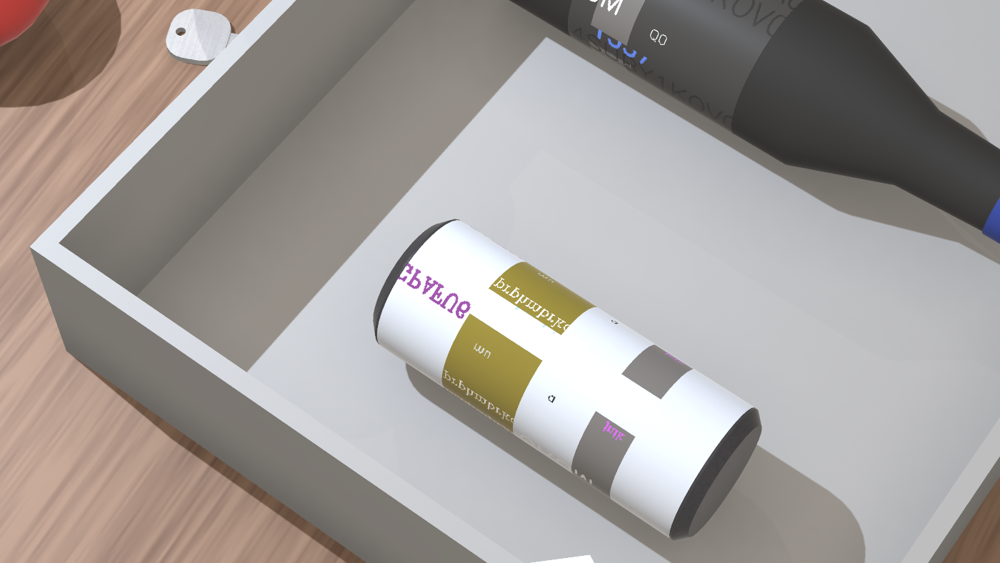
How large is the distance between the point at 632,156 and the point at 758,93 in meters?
0.06

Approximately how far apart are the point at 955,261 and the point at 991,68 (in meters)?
0.09

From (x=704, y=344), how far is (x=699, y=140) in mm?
89

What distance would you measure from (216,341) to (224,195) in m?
0.06

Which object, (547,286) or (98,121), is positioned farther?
(98,121)

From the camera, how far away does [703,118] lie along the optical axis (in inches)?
32.28

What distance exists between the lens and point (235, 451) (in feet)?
2.39

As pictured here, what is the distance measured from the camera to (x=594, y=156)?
2.660ft

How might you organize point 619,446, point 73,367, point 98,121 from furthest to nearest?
point 98,121 > point 73,367 > point 619,446

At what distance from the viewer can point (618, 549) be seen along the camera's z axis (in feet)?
2.40

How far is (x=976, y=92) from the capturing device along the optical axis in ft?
2.72

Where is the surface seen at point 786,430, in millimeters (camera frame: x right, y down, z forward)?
(103, 53, 754)

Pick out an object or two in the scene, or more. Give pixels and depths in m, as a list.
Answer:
- key (198,36): 0.836 m

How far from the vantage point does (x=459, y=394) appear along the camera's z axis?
0.73 metres

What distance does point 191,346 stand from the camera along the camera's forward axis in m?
0.69

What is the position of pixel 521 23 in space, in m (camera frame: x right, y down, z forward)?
(0.009, -0.103, 0.841)

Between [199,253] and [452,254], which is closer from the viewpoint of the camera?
[452,254]

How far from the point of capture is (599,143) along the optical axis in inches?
32.04
